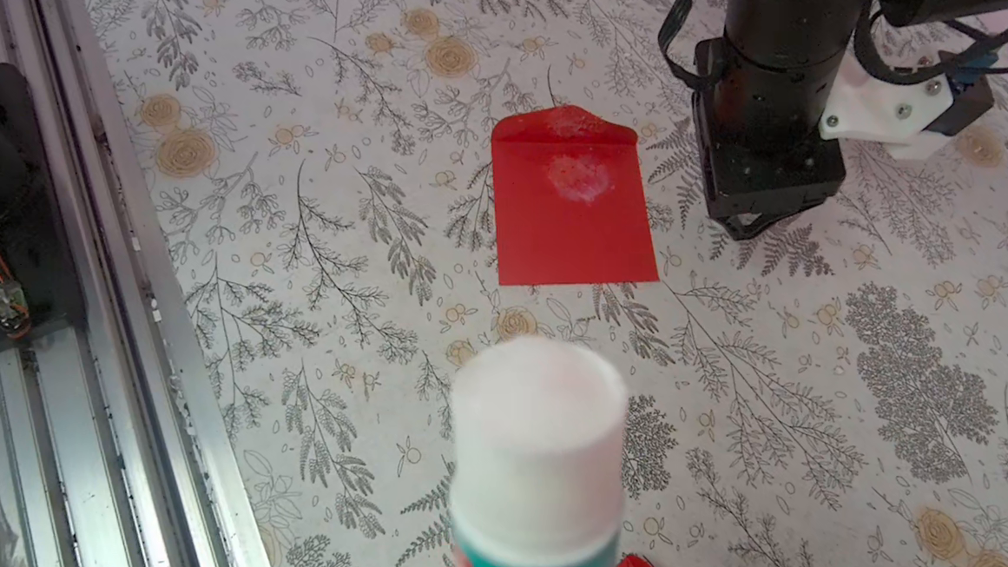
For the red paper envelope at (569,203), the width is 10.5cm.
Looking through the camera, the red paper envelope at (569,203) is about 39.7cm away.
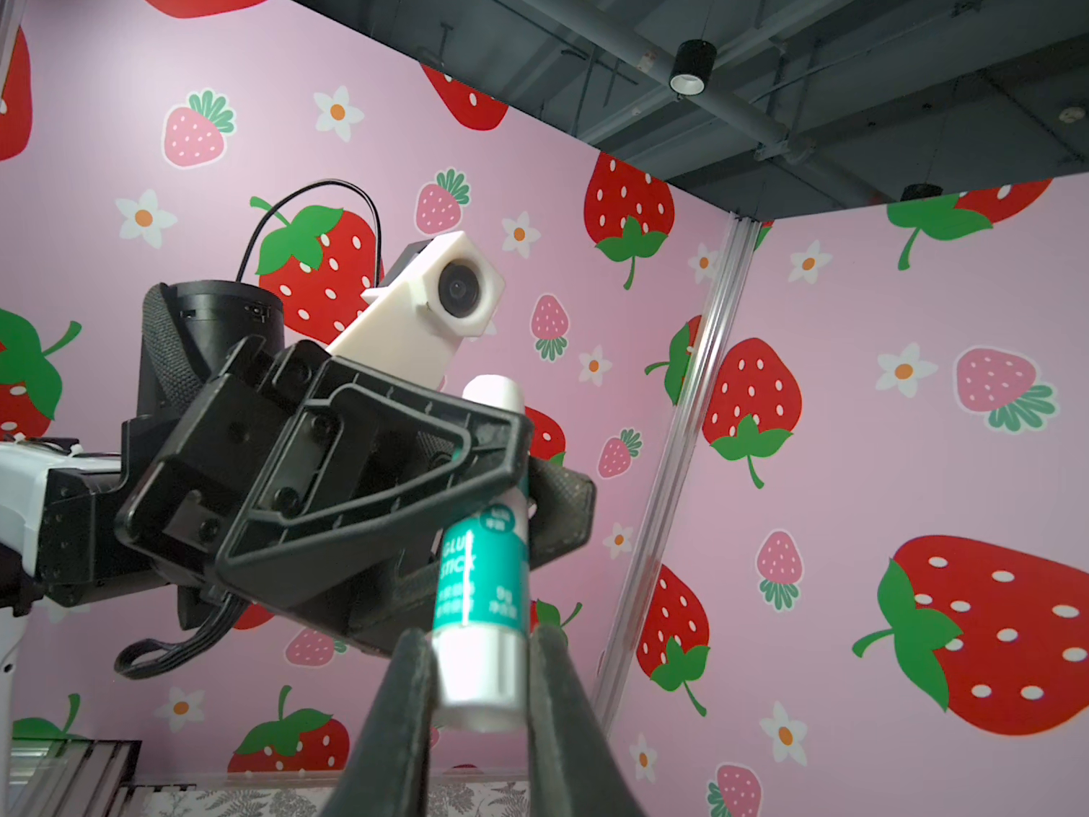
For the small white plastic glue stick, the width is 1.8cm.
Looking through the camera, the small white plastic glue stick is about 9.1cm away.
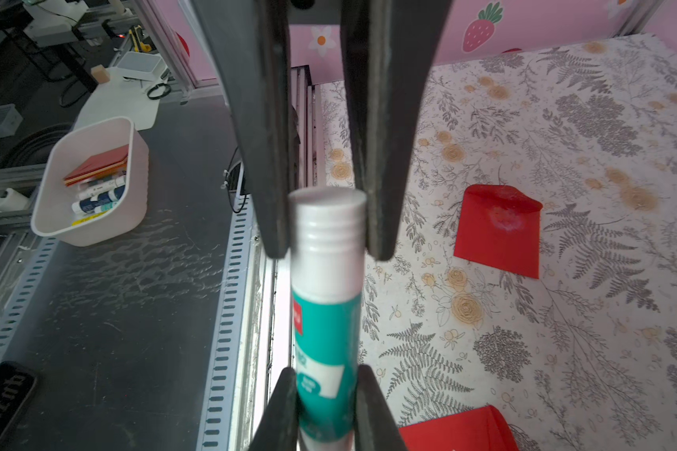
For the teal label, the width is 1.7cm.
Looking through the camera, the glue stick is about 6.1cm away.
